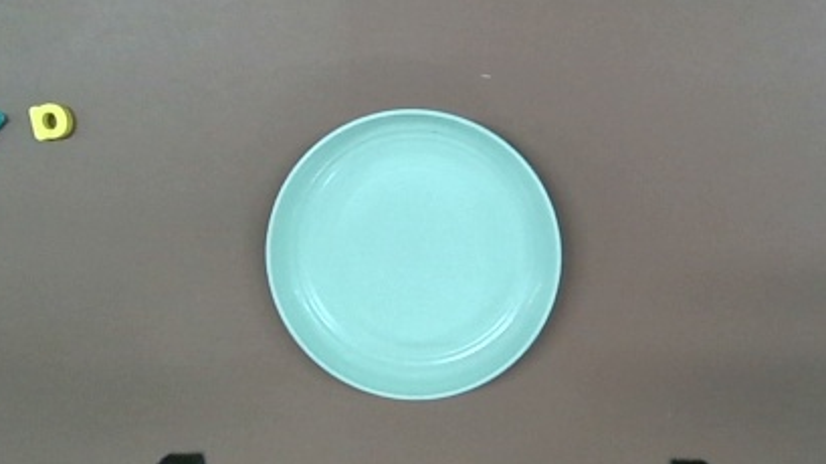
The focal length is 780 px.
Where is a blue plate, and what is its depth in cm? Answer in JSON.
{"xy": [413, 235], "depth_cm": 54.2}
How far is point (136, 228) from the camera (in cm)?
55.2
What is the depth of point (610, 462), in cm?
56.3
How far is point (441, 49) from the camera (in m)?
0.532
